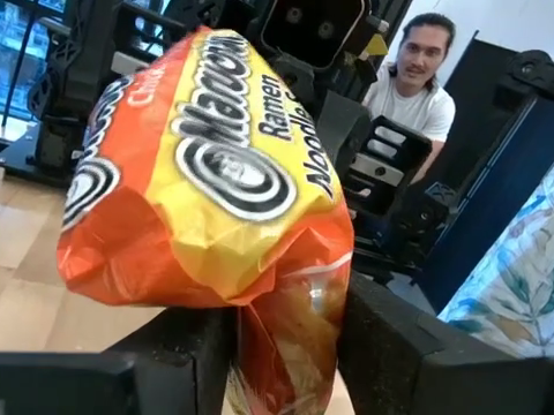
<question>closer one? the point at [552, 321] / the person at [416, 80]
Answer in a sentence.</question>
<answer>The person at [416, 80] is closest.</answer>
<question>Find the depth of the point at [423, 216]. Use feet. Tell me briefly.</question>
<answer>Looks like 2.4 feet.</answer>
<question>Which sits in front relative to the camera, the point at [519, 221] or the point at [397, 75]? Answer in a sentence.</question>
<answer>The point at [397, 75] is nearer the lens.</answer>
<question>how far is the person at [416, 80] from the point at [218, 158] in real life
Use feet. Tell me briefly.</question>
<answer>Straight line: 4.4 feet.</answer>
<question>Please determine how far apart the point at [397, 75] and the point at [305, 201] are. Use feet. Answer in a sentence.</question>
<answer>The distance is about 4.3 feet.</answer>
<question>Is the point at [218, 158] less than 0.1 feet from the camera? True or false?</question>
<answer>False.</answer>
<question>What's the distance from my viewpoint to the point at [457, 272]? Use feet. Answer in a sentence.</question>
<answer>The point at [457, 272] sits about 8.7 feet away.</answer>
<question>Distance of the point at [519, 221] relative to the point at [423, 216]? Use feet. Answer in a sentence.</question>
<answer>The distance is about 5.9 feet.</answer>
